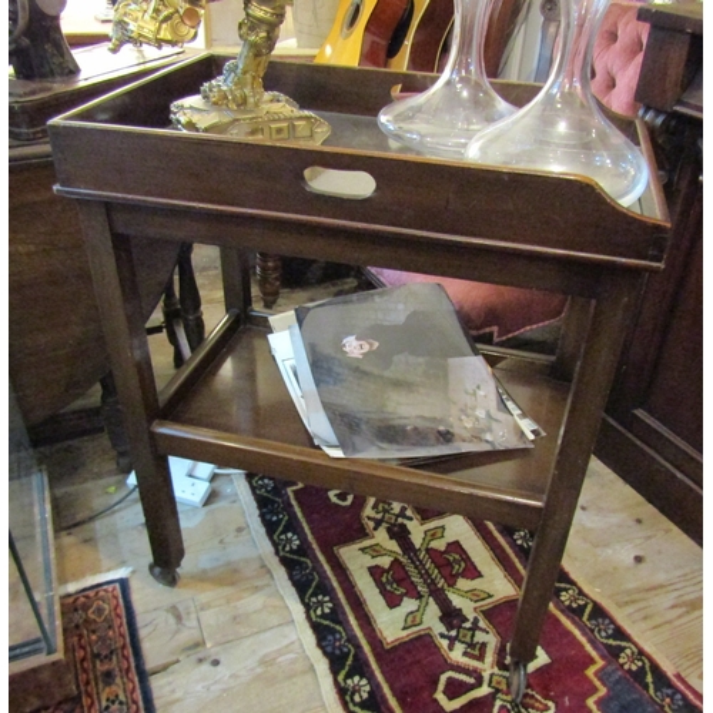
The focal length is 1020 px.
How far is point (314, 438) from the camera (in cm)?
139.2
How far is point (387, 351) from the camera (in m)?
1.56
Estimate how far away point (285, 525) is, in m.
1.68
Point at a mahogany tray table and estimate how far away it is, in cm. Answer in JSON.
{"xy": [352, 231], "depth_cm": 117.0}
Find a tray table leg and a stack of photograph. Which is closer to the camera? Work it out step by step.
Tray table leg: at (572, 457), depth ≈ 124.2 cm
Stack of photograph: at (394, 378), depth ≈ 150.8 cm
Comparison: 124.2 < 150.8
Answer: tray table leg
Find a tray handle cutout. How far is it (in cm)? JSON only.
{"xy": [340, 183], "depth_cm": 125.8}
